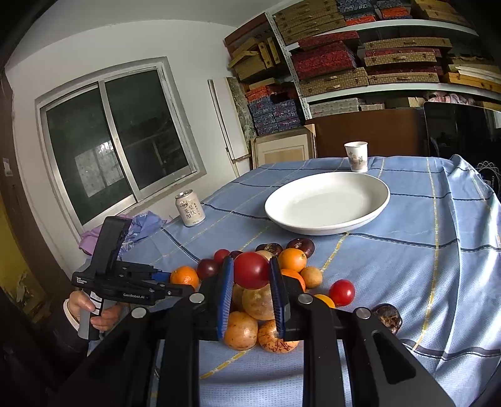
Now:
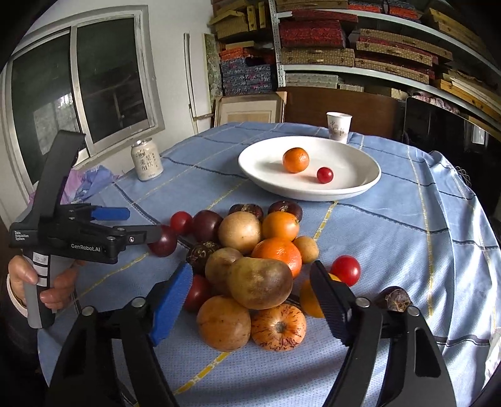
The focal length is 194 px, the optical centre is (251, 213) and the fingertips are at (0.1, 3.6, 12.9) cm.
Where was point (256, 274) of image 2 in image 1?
[256, 294]
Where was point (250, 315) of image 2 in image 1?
[258, 324]
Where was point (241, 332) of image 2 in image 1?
[248, 334]
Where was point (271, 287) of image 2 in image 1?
[266, 302]
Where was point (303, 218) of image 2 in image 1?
[315, 251]
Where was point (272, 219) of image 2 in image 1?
[284, 255]
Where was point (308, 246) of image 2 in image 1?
[312, 275]
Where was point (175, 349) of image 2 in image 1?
[206, 350]
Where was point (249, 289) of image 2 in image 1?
[251, 303]
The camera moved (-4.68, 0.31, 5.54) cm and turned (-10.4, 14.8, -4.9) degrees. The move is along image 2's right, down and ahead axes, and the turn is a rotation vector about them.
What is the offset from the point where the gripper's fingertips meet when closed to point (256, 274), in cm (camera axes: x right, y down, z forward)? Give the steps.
In image 1: (256, 294)
Lens distortion: small
Corrected for the turn = (256, 294) rotated by (10.4, -14.8, 4.9) degrees = (201, 255)
Shift in x = 201 − 256 = -55 px
Pixels from centre = 201 − 251 = -50 px
Depth = (focal length × move right − pixels from centre × move ahead) ÷ shift = (194 × (-4.68) − (-50) × 5.54) ÷ (-55) = (-907.92 − (-277)) ÷ (-55) = -630.92 ÷ (-55) = 11.5 cm
Right of the camera ≈ 0.3 cm
Down from the camera ≈ 3.8 cm
Offset = (right, down, depth) − fingertips = (0.3, 3.8, 11.5) − (0.1, 3.6, 12.9) = (0.2, 0.2, -1.4) cm
If I closed now, would that point be between the fingertips? yes
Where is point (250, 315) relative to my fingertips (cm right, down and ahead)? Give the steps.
In image 1: (258, 324)
Lens distortion: significant, but it mostly cancels in the depth
Corrected for the turn = (258, 324) rotated by (10.4, -14.8, 4.9) degrees = (201, 282)
Shift in x = 201 − 250 = -49 px
Pixels from centre = 201 − 251 = -50 px
Depth = (focal length × move right − pixels from centre × move ahead) ÷ shift = (194 × (-4.68) − (-50) × 5.54) ÷ (-49) = (-907.92 − (-277)) ÷ (-49) = -630.92 ÷ (-49) = 12.9 cm
Right of the camera ≈ -0.1 cm
Down from the camera ≈ 7.5 cm
Offset = (right, down, depth) − fingertips = (-0.1, 7.5, 12.9) − (0.1, 3.6, 12.9) = (-0.2, 3.9, 0.0) cm
If I closed now, would that point be between the fingertips? no
